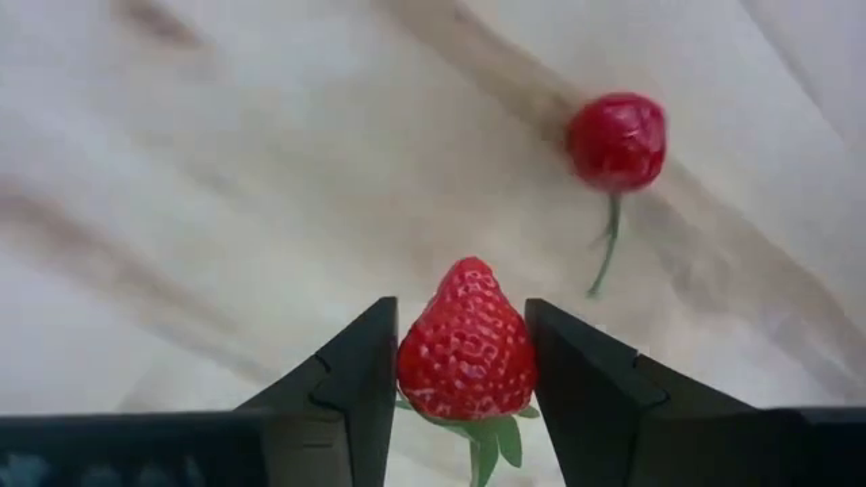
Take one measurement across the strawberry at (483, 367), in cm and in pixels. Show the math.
Physical size ~ 2.9 cm
Edge pixels: (427, 420), (526, 329)
Apparent size = sqrt((526 - 427)**2 + (420 - 329)**2) = 134 px
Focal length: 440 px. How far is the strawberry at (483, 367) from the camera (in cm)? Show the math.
Depth = focal length * physical size / apparent size = 440 * 2.9 / 134 = 9.5 cm
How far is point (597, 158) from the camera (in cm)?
10.5
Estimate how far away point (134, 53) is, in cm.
10.5
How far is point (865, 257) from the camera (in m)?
0.148
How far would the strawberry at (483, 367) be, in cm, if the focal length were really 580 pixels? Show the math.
Depth = focal length * physical size / apparent size = 580 * 2.9 / 134 = 12.6 cm
